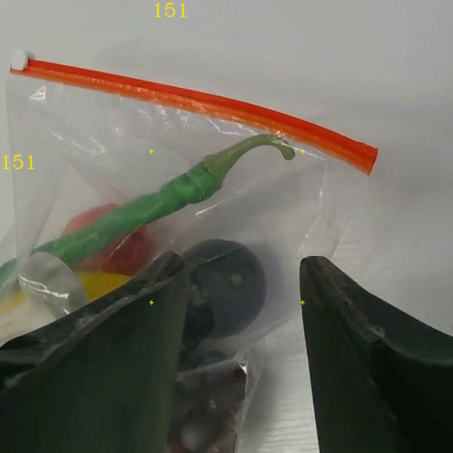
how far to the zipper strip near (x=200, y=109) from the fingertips 12.8 centimeters
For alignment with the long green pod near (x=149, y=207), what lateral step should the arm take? left 5.8 centimeters
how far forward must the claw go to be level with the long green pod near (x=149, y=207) 8.4 centimeters
